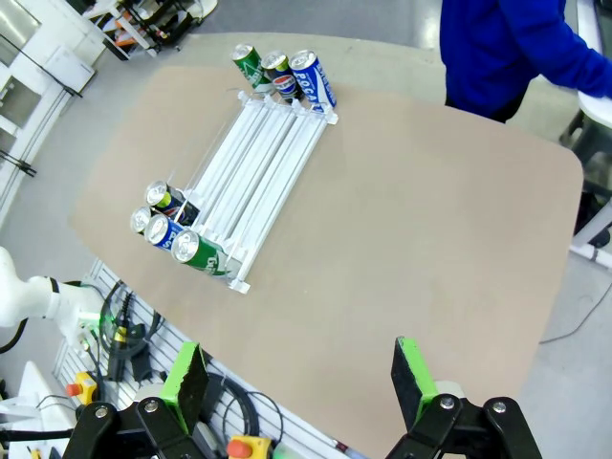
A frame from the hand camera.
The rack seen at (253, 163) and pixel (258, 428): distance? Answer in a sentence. distance from the rack seen at (253, 163) to pixel (258, 428) is roughly 21.8 inches
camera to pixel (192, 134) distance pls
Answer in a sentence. Pixel (192, 134) lies at roughly 31.2 inches from the camera.
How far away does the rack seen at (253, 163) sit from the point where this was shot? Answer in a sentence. The distance from the camera to the rack seen at (253, 163) is 26.9 inches.
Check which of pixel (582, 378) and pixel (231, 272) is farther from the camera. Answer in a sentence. Out of pixel (582, 378) and pixel (231, 272), the one further from the camera is pixel (582, 378).
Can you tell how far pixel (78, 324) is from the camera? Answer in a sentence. The z-distance from the camera to pixel (78, 324) is 32.2 inches.
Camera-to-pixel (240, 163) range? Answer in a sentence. The distance between the camera and pixel (240, 163) comes out to 27.4 inches.
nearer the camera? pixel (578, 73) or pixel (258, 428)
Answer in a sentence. Between pixel (578, 73) and pixel (258, 428), the one that comes first in depth is pixel (578, 73).
